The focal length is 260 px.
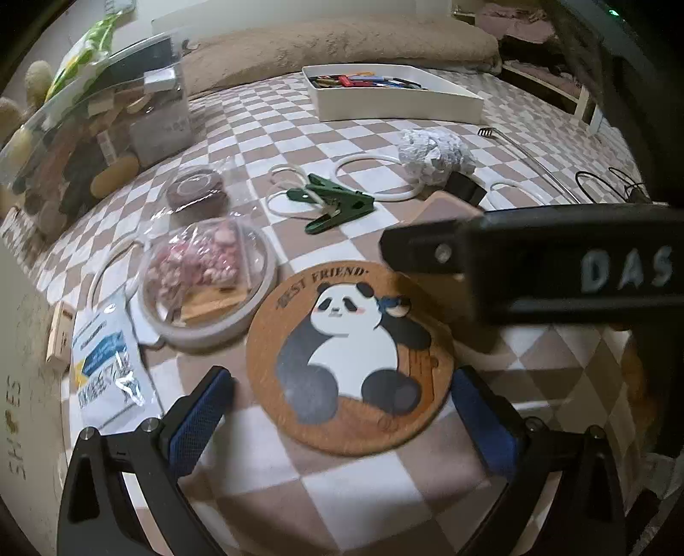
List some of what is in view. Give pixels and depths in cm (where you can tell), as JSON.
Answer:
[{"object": "blue-white packet", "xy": [106, 362]}, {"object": "green clip", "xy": [338, 205], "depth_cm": 16.5}, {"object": "white box", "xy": [398, 107], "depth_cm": 29.7}, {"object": "panda", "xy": [349, 362], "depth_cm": 10.7}, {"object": "bagged pink filling", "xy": [204, 277], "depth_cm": 12.9}]

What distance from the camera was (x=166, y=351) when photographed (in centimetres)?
12.0

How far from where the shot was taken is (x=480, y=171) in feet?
0.728

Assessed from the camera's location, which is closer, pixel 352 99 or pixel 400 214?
pixel 400 214

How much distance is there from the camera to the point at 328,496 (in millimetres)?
81

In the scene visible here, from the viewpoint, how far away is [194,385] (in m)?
0.110

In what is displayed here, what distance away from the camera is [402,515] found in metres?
0.074

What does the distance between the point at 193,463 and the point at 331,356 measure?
7.1 centimetres

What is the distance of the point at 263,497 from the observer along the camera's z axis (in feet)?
0.264

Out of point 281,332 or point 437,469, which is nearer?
point 437,469

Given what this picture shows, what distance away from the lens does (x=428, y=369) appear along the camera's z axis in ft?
0.343

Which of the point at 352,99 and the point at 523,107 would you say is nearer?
the point at 352,99

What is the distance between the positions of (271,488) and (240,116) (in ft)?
1.576

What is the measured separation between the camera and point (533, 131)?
337 mm

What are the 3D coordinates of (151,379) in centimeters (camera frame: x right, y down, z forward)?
(-10.2, 4.6, 11.0)

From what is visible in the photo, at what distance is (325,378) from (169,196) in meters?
0.181

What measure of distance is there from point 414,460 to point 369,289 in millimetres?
82

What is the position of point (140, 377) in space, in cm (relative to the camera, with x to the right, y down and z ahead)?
(-10.6, 4.5, 10.5)
